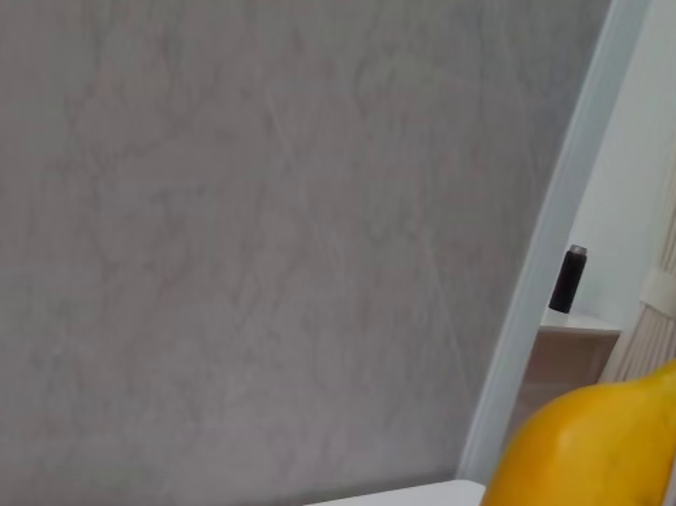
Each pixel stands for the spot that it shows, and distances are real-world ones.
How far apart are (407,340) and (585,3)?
34.6 cm

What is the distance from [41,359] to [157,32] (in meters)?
0.21

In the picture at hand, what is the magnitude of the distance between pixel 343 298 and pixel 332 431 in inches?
4.81

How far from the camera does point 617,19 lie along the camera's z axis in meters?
0.79

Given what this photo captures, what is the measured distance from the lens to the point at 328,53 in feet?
1.89

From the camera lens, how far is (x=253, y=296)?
598mm

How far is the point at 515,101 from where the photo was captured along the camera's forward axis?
28.85 inches

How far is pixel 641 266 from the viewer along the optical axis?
182.6cm

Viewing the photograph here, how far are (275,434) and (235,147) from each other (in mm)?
239

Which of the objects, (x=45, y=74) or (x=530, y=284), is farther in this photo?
(x=530, y=284)

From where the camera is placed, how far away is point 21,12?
433 mm

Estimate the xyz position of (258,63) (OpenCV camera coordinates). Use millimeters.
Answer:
(-51, -123, 541)

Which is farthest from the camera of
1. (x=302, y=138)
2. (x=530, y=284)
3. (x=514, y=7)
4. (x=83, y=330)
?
(x=530, y=284)

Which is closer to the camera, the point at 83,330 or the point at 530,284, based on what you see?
the point at 83,330

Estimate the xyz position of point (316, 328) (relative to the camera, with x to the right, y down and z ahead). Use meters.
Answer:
(-0.017, 0.059, 0.650)

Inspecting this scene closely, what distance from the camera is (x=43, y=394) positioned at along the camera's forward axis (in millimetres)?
508

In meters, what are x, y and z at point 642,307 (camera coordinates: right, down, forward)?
(0.658, 0.118, 1.805)

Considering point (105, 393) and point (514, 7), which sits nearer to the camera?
point (105, 393)

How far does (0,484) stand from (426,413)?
1.318 feet

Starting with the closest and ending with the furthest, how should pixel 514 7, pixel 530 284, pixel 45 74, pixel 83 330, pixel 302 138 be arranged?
pixel 45 74, pixel 83 330, pixel 302 138, pixel 514 7, pixel 530 284

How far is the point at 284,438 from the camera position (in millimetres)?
665

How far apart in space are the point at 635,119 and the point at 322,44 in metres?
1.51

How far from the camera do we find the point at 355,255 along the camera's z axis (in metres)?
0.66
